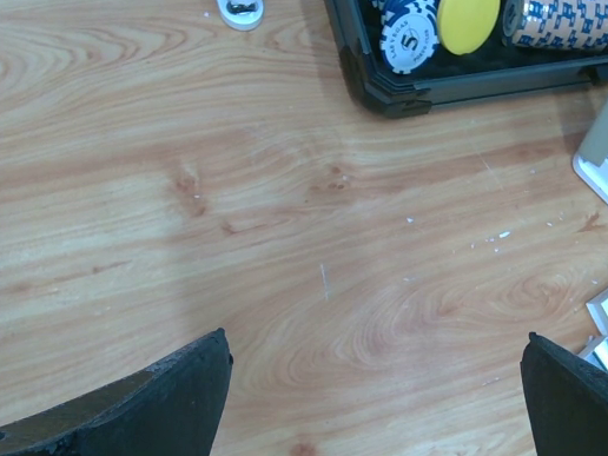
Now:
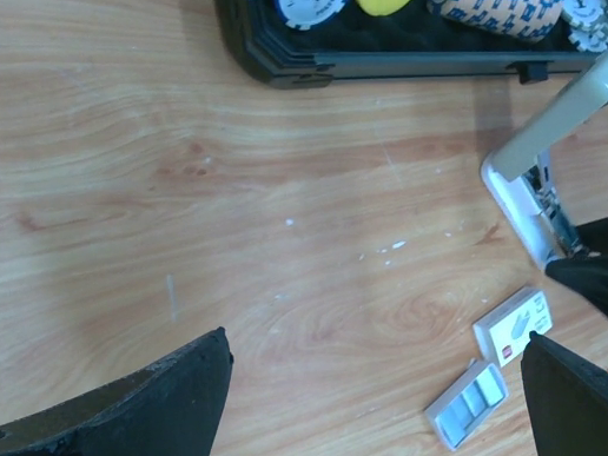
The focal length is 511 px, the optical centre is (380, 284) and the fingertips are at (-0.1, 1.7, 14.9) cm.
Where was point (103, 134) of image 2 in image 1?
[273, 166]
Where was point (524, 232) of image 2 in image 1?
out of view
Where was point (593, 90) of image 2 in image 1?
out of view
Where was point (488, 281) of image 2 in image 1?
[595, 264]
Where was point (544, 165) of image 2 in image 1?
out of view
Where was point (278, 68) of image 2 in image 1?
[388, 98]
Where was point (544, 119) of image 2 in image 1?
out of view
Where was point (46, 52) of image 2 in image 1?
[238, 118]
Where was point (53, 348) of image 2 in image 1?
[246, 316]
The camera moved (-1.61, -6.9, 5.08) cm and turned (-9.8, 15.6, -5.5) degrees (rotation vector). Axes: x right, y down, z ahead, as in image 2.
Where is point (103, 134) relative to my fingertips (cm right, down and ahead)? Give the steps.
Match in image 1: (273, 166)
Lens distortion: small
With the camera's turn undone = (273, 166) rotated by (9.8, -15.6, 5.5) degrees = (121, 32)
Shift in y = 32 - 134 = -102 px
Pixels from centre = 32 - 284 = -252 px
Depth = (focal length · move down - pixels from centre · move ahead) / shift = (511 · (-6.9) - (-252) · 5.08) / (-102) = (-3525.9 - (-1280.16)) / (-102) = -2245.74 / (-102) = 22.0 cm
Right of the camera = (x - centre x) · depth / focal length = (103 - 380) · 22.0 / 511 = -11.9 cm
Down from the camera = (y - centre y) · depth / focal length = (134 - 284) · 22.0 / 511 = -6.5 cm
Offset = (right, down, depth) - fingertips = (-11.9, -6.5, 22.0) - (-0.1, 1.7, 14.9) = (-11.8, -8.2, 7.1) cm
Would the fingertips close on that exact spot? no
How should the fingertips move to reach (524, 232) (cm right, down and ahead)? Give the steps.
Match in image 1: out of view, so can't triangulate
Estimated depth ≈ 35.1 cm
Right of the camera = (x - centre x) · depth / focal length = (524 - 380) · 35.1 / 511 = 9.9 cm
Down from the camera = (y - centre y) · depth / focal length = (232 - 284) · 35.1 / 511 = -3.6 cm
Offset = (right, down, depth) - fingertips = (9.9, -3.6, 35.1) - (-0.1, 1.7, 14.9) = (10.0, -5.3, 20.2) cm
Would the fingertips close on that exact spot? no
